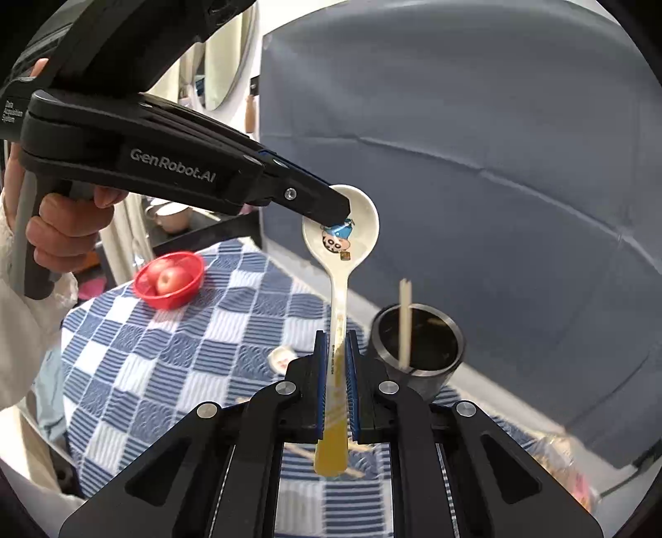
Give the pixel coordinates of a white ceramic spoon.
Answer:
(340, 244)

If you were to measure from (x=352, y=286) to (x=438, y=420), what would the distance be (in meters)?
0.472

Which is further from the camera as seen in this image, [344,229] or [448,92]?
[448,92]

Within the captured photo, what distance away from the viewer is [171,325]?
1.386 ft

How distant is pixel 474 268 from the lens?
31.6 centimetres

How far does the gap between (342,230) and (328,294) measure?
0.425 metres

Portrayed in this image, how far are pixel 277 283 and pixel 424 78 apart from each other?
0.490 m

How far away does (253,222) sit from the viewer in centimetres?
74.7

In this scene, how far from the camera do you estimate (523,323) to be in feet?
0.907

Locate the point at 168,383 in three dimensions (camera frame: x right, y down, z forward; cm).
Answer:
(-26.2, 17.5, 32.5)

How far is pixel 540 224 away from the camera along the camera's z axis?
0.728 ft

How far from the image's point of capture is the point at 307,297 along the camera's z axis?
0.529 metres

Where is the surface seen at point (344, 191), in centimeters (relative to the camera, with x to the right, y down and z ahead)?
(0.8, -4.6, 13.6)

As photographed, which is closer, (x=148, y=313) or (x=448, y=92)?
(x=448, y=92)

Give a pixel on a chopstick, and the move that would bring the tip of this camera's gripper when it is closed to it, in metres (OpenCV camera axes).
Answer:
(404, 323), offset (0.084, 0.018, 0.149)

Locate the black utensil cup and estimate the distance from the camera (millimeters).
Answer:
(416, 352), 300 millimeters

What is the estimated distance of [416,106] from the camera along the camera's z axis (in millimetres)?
287

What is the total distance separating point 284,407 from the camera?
0.233ft

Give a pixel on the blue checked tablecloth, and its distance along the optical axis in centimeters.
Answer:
(174,352), 37.7 centimeters

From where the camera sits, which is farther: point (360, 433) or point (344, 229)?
point (344, 229)

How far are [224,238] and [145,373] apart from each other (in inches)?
18.29
